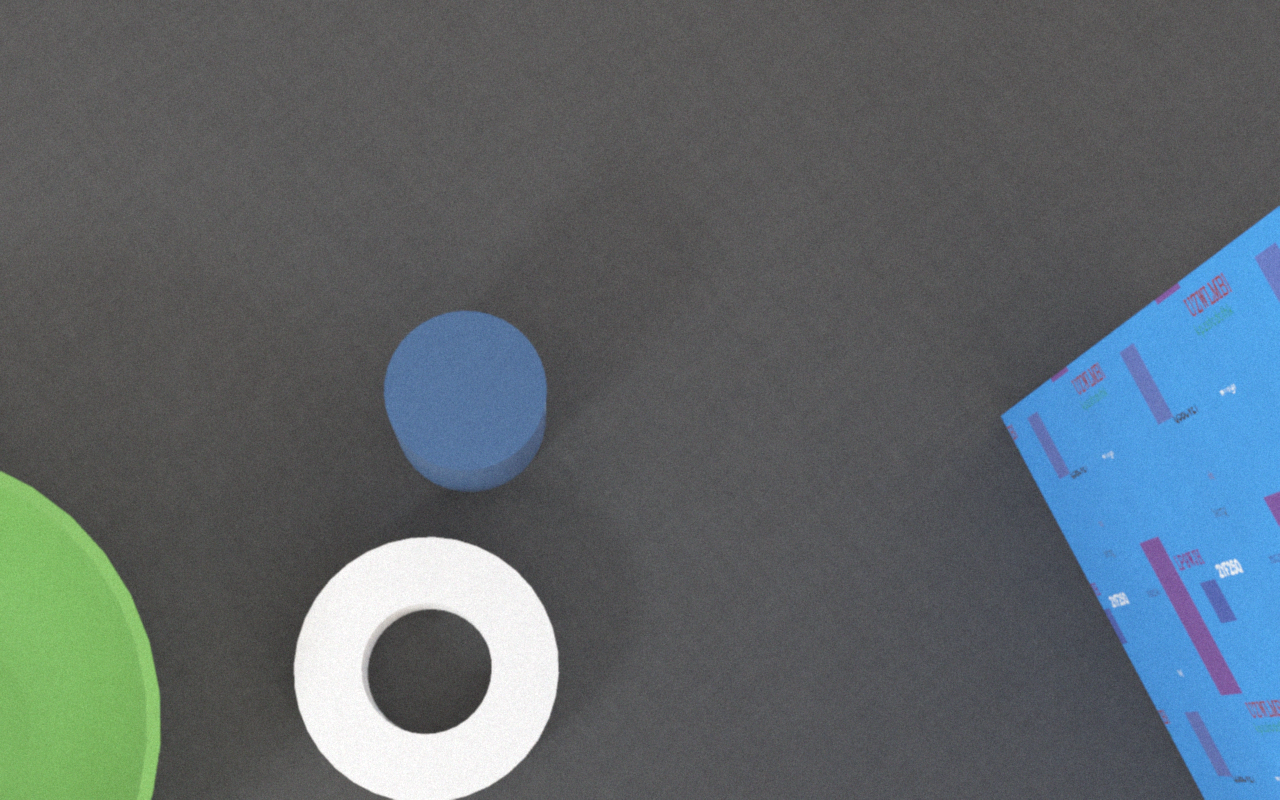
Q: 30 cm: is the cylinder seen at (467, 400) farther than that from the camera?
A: Yes.
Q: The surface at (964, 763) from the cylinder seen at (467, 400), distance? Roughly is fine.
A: About 16 cm.
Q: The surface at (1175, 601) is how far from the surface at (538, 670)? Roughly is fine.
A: About 15 cm.
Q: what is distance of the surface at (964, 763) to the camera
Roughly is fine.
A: About 52 cm.
